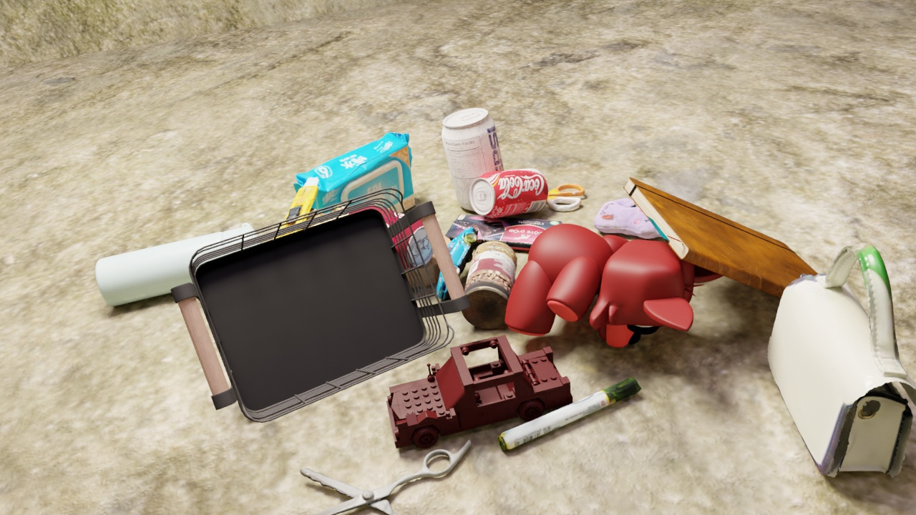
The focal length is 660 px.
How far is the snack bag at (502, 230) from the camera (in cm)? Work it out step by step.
Opposite edges: (457, 217), (560, 223)
Physical size: about 14.1 cm
Size in the image = sqrt((560 - 457)^2 + (223 - 217)^2) = 103 px
Depth = focal length * physical size / size in the image = 660 * 14.1 / 103 = 90.3 cm
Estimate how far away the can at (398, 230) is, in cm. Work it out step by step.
Opposite edges: (365, 208), (434, 208)
Physical size: about 8.5 cm
Size in the image = 434 - 365 = 69 px
Depth = focal length * physical size / size in the image = 660 * 8.5 / 69 = 81.3 cm
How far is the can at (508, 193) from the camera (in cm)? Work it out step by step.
Opposite edges: (469, 198), (548, 187)
Physical size: about 11.2 cm
Size in the image = sqrt((548 - 469)^2 + (198 - 187)^2) = 80 px
Depth = focal length * physical size / size in the image = 660 * 11.2 / 80 = 92.4 cm
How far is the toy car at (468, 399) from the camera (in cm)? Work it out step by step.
Opposite edges: (391, 426), (567, 378)
Physical size: about 17.1 cm
Size in the image = sqrt((567 - 391)^2 + (426 - 378)^2) = 182 px
Depth = focal length * physical size / size in the image = 660 * 17.1 / 182 = 62.0 cm
